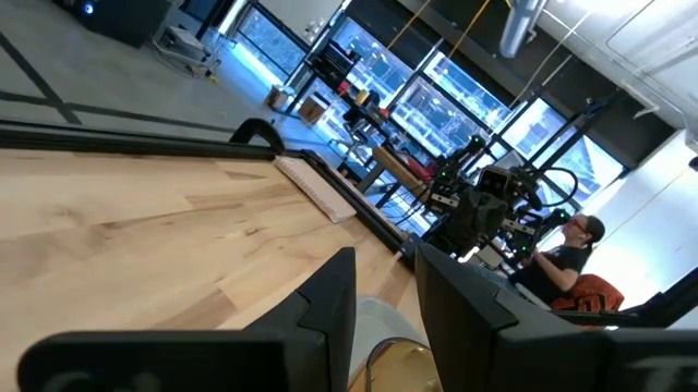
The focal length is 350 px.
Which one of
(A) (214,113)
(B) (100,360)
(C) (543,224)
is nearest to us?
(B) (100,360)

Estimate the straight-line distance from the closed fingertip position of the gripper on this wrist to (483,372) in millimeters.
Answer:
50

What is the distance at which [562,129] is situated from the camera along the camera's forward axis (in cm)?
442.0

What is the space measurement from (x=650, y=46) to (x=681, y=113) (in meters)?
0.97

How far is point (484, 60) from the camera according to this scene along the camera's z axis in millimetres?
4532

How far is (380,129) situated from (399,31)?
1.33 metres

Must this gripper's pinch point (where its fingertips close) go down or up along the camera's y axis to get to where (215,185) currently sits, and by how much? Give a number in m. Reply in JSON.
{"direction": "up", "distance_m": 0.039}

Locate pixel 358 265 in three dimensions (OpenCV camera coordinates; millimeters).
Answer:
(10, 111, 601)

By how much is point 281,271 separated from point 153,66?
11.673 ft

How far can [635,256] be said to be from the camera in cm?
385.2

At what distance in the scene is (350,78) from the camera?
4796 mm

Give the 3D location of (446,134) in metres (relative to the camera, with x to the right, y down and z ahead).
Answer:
(1.243, -0.864, 4.671)

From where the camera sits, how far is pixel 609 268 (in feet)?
12.94

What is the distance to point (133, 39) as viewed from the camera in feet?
10.76

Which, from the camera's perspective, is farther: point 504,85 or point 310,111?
point 310,111

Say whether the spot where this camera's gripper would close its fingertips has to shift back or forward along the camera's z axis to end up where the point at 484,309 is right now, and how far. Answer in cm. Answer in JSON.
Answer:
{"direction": "back", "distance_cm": 4.4}

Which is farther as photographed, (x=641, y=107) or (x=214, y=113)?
(x=641, y=107)

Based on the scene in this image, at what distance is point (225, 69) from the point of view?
189.69 inches

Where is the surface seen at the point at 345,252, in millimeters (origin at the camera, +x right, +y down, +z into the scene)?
(-2, 15, 100)

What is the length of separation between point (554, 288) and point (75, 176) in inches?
100.74

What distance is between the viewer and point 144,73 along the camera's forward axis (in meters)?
2.99

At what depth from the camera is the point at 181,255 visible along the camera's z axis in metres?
0.34

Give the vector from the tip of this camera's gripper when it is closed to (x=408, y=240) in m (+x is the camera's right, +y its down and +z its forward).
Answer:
(0.121, 0.076, 0.720)

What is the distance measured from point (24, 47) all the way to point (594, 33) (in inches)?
195.40

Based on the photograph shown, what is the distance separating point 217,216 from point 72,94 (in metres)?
2.26

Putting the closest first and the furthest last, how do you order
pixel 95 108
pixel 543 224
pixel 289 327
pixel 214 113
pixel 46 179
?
pixel 289 327 → pixel 46 179 → pixel 543 224 → pixel 95 108 → pixel 214 113

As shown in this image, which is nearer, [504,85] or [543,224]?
[543,224]
